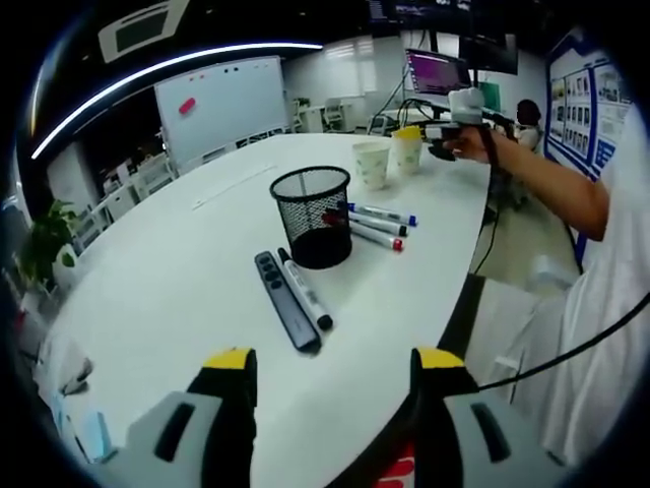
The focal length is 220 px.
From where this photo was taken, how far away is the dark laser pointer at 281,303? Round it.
21 centimetres from the camera.

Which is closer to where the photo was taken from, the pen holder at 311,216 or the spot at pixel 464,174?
It's the pen holder at 311,216.

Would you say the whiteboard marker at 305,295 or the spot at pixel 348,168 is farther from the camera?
The spot at pixel 348,168 is more distant.

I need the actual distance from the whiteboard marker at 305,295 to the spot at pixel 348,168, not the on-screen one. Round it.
approx 40 centimetres

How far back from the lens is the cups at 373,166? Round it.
I'd say 36 centimetres.

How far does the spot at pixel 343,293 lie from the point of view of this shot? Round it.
Somewhere near 23 centimetres.

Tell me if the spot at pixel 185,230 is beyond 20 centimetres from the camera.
Yep

